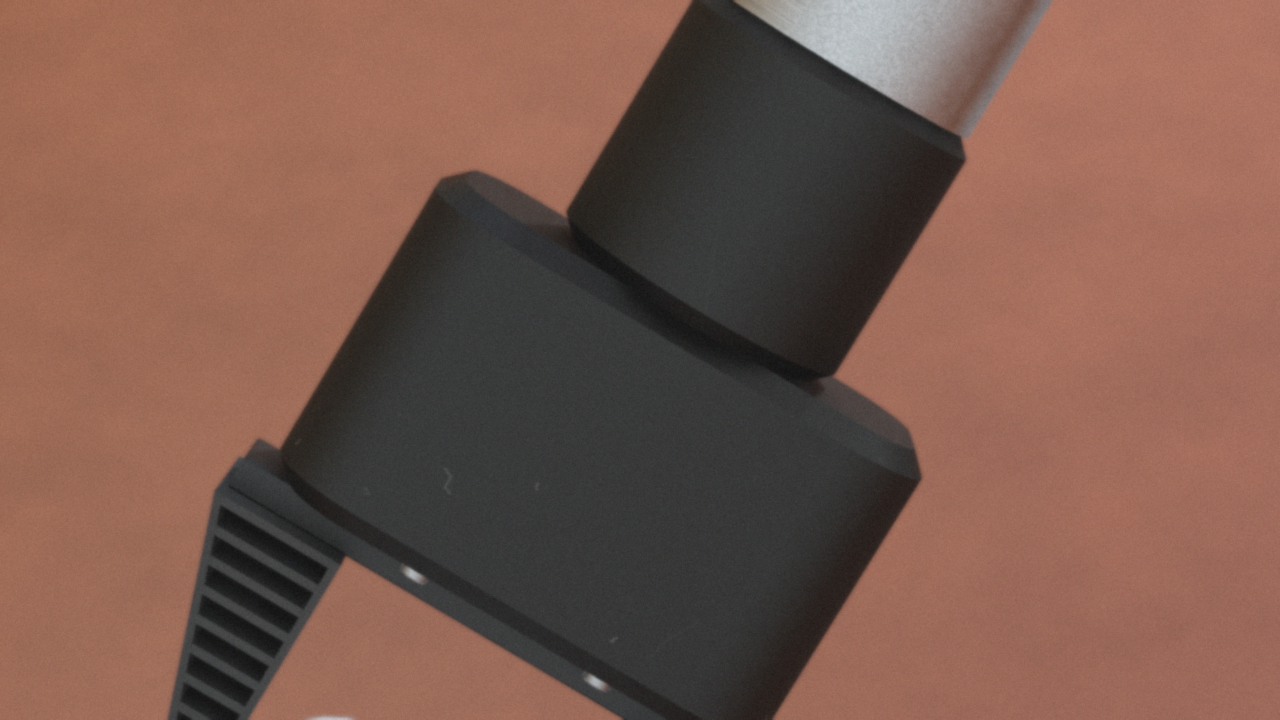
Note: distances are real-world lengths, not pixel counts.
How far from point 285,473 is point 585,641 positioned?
58 millimetres

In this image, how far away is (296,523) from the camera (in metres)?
0.61

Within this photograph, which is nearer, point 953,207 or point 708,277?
point 708,277

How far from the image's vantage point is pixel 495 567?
1.963ft

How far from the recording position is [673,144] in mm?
592

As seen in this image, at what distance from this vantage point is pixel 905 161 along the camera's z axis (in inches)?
23.27

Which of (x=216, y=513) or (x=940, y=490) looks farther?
(x=940, y=490)

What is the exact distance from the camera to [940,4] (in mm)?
585

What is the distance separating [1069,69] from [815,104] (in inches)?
28.97

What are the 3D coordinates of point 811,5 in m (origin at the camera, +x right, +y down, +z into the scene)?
(0.027, -0.055, 0.586)

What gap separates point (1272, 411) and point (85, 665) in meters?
0.37

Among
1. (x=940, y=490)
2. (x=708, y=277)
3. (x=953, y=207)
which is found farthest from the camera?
(x=953, y=207)

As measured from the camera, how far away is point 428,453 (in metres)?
0.60

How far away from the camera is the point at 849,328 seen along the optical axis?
0.60 m

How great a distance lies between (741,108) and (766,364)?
4.1 cm

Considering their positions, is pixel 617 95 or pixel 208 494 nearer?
pixel 208 494

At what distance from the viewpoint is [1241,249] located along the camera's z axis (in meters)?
1.23

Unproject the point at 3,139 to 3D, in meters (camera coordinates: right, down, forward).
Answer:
(-0.218, -0.075, 1.291)

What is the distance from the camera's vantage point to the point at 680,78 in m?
0.60

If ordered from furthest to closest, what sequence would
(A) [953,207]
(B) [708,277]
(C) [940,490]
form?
(A) [953,207] → (C) [940,490] → (B) [708,277]

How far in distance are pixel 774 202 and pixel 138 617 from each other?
21.75 inches

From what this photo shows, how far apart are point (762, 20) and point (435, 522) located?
94 mm

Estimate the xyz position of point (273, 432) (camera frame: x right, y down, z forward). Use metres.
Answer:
(-0.113, 0.022, 1.167)
